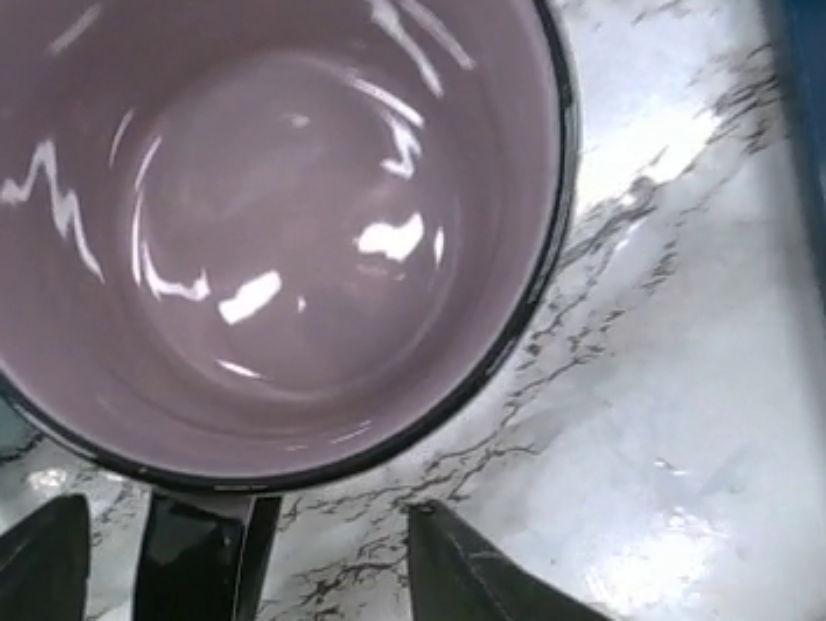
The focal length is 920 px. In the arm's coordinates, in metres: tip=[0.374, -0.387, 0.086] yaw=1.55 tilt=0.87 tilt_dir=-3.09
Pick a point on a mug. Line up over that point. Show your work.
Mug: pixel (220, 17)
Spot straight below the gripper: (247, 523)
Error right in the picture ~ -0.004 m
Error up in the picture ~ 0.081 m
Picture right, in the arm's axes = (cos(yaw), sin(yaw)) = (cos(1.55), sin(1.55)) = (0.021, 1.000)
Picture up, in the arm's axes = (-sin(yaw), cos(yaw)) = (-1.000, 0.021)
Move = error right * picture right + error up * picture up = -0.004 * (0.021, 1.000) + 0.081 * (-1.000, 0.021) = (-0.081, -0.002) m
Target = tip + move = (0.374, -0.387) + (-0.081, -0.002) = (0.293, -0.389) m
Length of the move = sqrt((-0.081)**2 + (-0.002)**2) = 0.081 m
Lined up before the move (within 0.02 m)? 0.081 >= 0.02, so no
